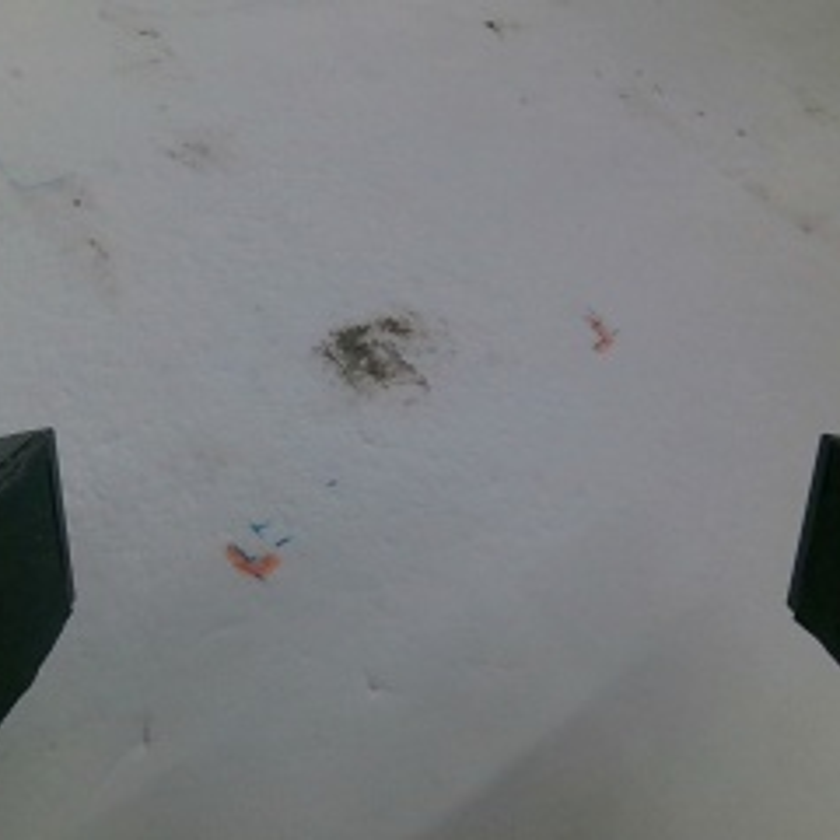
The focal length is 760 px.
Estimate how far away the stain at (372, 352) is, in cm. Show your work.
True size ~ 2.0 cm
Edges: (324, 356), (418, 349)
Apparent size = sqrt((418 - 324)**2 + (356 - 349)**2) = 94 px
Distance from the camera = focal length * true size / apparent size = 760 * 2.0 / 94 = 16.2 cm
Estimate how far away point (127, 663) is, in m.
0.114
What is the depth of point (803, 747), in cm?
12.6
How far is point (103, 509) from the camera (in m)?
0.128
